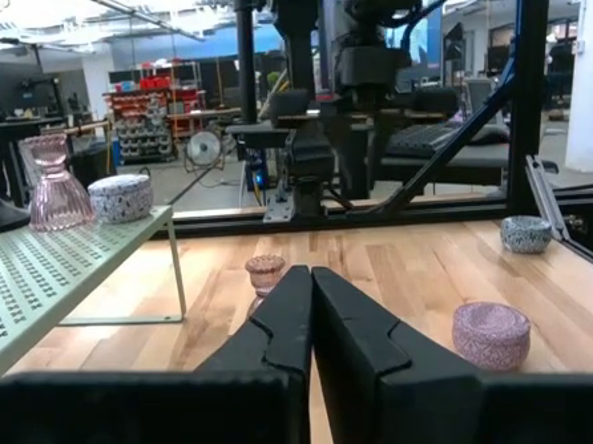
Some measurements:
To reach the lilac puck located at (489,325), the hand has to go right.
The axial distance from the jaws to the lilac puck located at (489,325) is 22.5 centimeters.
In the gripper's frame, the lilac puck located at (489,325) sits relative to its pointing line, up or down, at 17.1 centimeters down.
